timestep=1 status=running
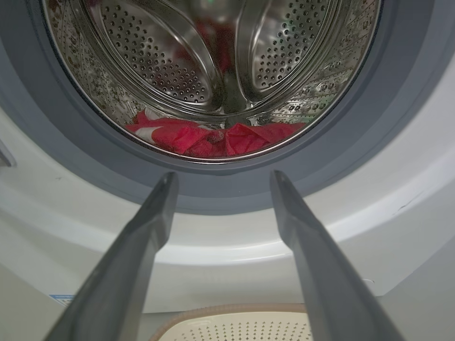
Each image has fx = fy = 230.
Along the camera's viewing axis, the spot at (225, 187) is 28 cm out.
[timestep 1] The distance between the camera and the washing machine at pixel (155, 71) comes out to 56 cm.
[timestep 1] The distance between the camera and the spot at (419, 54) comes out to 15 cm.
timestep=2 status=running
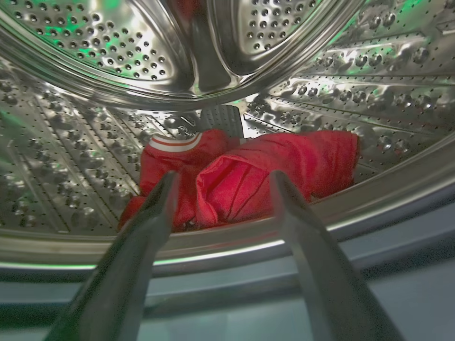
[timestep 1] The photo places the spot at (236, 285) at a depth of 36 cm.
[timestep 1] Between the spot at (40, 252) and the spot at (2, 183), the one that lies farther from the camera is the spot at (40, 252).
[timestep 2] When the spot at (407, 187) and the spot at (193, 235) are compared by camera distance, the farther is the spot at (193, 235).
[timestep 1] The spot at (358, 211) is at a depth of 27 cm.
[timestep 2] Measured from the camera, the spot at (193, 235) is 19 cm away.
